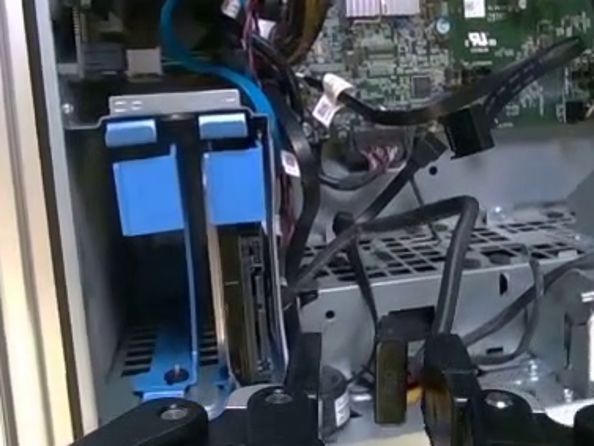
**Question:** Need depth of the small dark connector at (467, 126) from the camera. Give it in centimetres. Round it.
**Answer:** 18 centimetres.

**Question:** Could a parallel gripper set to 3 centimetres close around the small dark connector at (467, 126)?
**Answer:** Yes.

